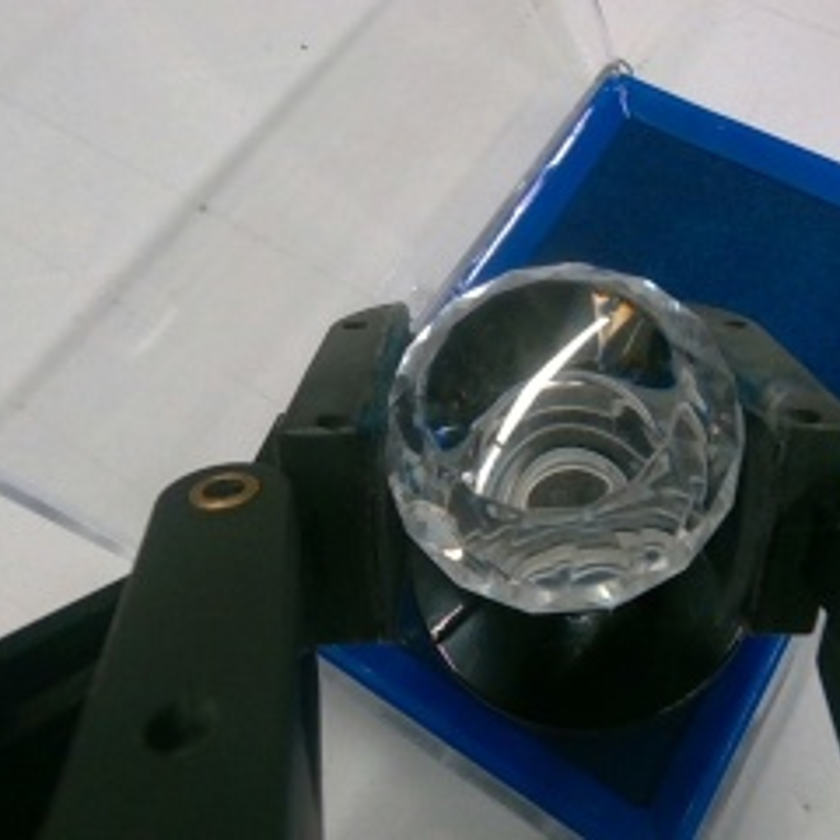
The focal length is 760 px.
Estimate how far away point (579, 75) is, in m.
0.187
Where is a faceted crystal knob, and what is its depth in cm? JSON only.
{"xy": [575, 533], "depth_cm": 8.6}
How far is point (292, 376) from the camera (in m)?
0.161
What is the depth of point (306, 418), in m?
0.083
